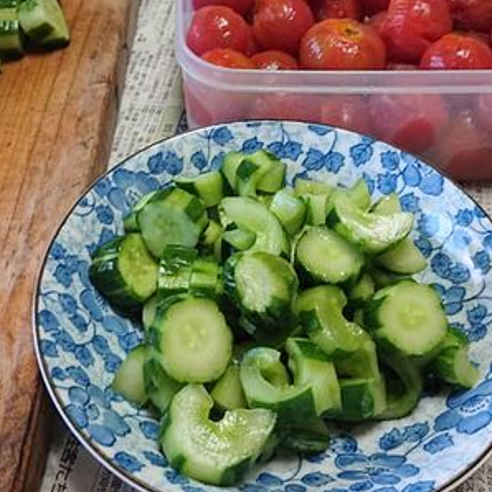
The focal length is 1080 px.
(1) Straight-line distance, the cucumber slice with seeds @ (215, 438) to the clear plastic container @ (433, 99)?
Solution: It's about 0.17 m.
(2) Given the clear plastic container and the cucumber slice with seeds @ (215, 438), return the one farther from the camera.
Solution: Probably the clear plastic container.
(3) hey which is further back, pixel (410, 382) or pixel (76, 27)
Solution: Looks like pixel (76, 27).
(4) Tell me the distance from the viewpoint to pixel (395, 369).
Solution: Somewhere near 0.36 m.
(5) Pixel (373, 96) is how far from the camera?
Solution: About 0.44 m from the camera.
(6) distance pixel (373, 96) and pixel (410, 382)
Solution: Around 0.13 m.
